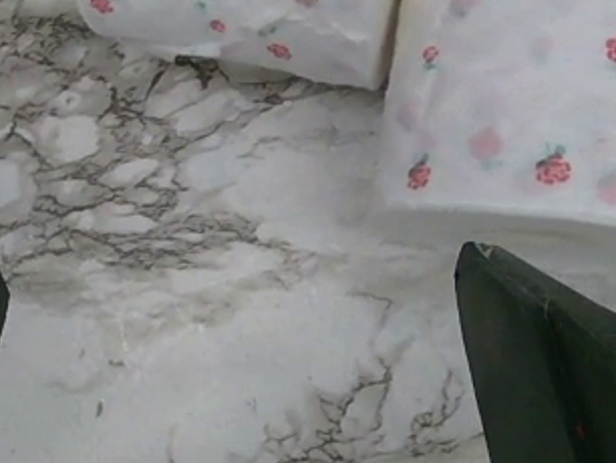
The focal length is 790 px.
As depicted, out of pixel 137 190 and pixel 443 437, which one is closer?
pixel 443 437

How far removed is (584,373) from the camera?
9.6cm

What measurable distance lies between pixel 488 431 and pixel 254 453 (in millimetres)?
200

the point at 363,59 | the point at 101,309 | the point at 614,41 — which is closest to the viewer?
the point at 614,41

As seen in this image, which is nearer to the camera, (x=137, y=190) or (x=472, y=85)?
(x=472, y=85)

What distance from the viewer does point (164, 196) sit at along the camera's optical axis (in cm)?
33.8

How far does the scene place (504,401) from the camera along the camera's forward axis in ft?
0.416

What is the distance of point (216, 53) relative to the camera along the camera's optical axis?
0.290m

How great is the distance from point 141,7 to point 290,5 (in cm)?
5.7

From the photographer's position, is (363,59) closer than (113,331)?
Yes

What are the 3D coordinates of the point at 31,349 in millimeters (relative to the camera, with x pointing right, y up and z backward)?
(-119, -50, -336)

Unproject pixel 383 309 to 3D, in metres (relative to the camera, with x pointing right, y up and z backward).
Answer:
(0.030, -0.031, -0.323)

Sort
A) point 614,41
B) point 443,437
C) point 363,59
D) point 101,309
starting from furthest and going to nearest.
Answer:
point 101,309, point 443,437, point 363,59, point 614,41

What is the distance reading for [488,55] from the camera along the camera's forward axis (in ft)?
0.764

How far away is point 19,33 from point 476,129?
230 millimetres

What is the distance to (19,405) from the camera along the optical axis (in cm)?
33.4

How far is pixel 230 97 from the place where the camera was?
340 mm

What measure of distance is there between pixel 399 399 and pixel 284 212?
0.088 meters

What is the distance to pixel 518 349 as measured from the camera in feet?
0.394

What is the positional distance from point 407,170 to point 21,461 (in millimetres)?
208

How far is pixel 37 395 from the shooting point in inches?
13.14

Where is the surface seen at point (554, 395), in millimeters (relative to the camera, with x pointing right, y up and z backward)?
(32, -21, -106)

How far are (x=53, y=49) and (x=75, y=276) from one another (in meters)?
0.105
